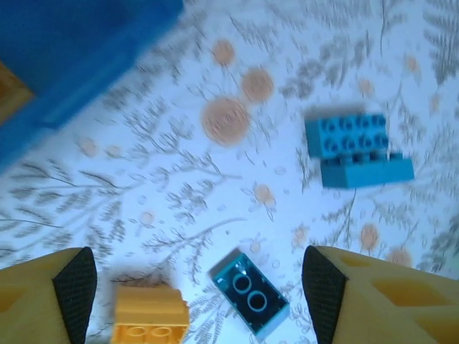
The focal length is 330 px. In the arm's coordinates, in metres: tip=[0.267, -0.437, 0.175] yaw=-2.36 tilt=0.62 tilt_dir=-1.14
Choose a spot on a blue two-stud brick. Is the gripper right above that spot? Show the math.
Blue two-stud brick: pixel (259, 304)
Where the gripper would land: (146, 215)
Gap right in the picture ≈ 0.076 m
Gap up in the picture ≈ -0.061 m
Picture right, in the arm's axes = (cos(yaw), sin(yaw)) = (cos(-2.36), sin(-2.36)) = (-0.710, -0.704)
Picture up, in the arm's axes = (-sin(yaw), cos(yaw)) = (0.704, -0.710)
Move = gap right × picture right + gap up × picture up = 0.076 × (-0.710, -0.704) + (-0.061) × (0.704, -0.710) = (-0.097, -0.010) m
Goal = tip + move = (0.267, -0.437) + (-0.097, -0.010) = (0.170, -0.447) m
Length of the move = √((-0.097)² + (-0.010)²) = 0.098 m
Lined up (within 0.02 m)? 0.098 ≥ 0.02, so no
